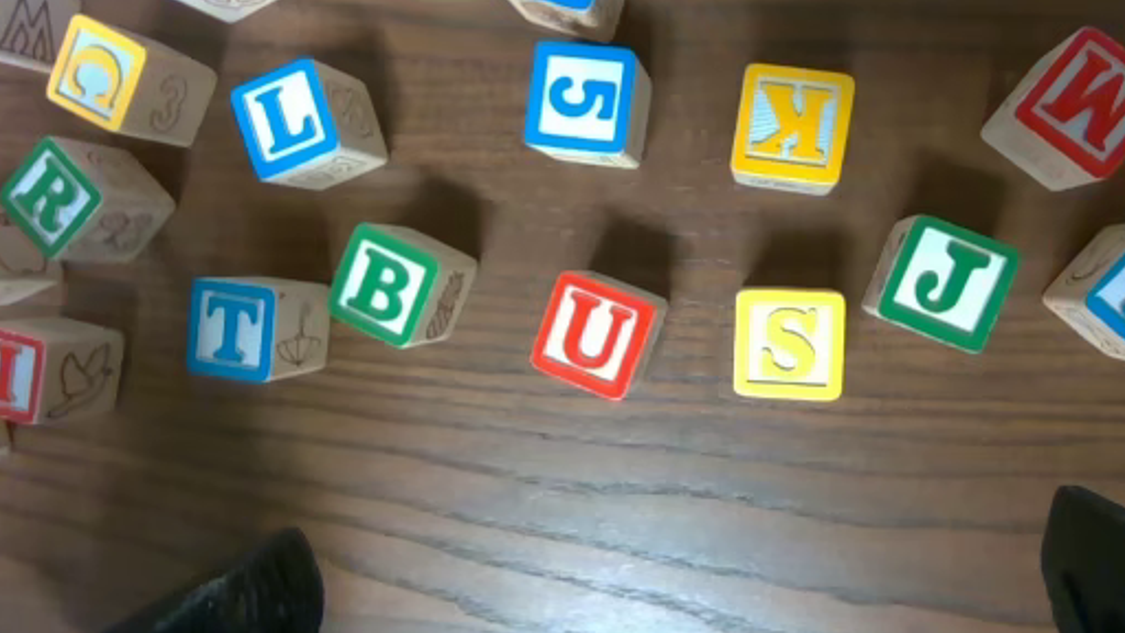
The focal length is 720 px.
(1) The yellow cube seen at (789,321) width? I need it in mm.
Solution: About 29 millimeters, judging by the image.
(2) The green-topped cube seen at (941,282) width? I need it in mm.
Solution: About 34 millimeters, judging by the image.
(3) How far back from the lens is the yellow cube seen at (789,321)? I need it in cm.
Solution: About 19.8 centimeters from the camera.
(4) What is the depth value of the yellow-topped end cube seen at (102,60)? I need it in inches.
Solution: It's roughly 8.9 inches from the lens.
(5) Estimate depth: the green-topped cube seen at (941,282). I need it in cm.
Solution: I'd estimate 19.1 centimeters.
